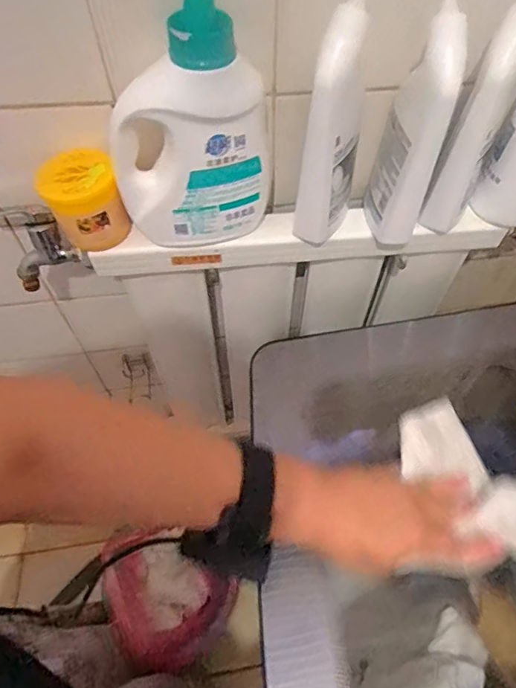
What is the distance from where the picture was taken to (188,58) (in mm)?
351

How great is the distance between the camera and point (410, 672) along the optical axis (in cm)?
65.8

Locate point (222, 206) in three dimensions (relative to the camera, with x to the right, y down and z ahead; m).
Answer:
(-0.036, -0.144, 0.482)

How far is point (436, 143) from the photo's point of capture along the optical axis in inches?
15.59

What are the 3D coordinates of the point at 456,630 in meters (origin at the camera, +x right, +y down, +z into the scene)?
(0.268, 0.374, 0.699)

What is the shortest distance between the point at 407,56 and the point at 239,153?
0.633 ft

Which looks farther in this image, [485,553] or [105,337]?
[105,337]

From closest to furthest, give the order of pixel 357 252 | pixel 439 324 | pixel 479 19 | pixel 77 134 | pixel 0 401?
pixel 0 401 < pixel 479 19 < pixel 77 134 < pixel 357 252 < pixel 439 324

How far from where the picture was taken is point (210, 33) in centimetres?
34.4

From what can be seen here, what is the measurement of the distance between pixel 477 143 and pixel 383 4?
15.6 cm

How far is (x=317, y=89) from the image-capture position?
14.15 inches

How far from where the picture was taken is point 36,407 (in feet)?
1.075

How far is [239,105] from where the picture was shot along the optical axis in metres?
0.399

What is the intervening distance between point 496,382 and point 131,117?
0.700 m

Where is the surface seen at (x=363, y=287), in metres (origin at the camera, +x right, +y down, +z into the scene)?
(0.150, -0.082, 0.664)

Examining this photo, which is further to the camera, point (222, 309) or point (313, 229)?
point (222, 309)

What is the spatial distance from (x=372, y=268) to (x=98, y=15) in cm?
42.5

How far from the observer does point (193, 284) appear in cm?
73.0

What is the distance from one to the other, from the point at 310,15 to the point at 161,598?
1090 mm

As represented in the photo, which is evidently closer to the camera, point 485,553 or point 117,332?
point 485,553

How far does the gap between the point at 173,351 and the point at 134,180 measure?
449mm

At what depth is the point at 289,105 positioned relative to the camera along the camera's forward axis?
0.464m

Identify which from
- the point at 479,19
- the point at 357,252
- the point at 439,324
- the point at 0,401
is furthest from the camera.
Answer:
the point at 439,324
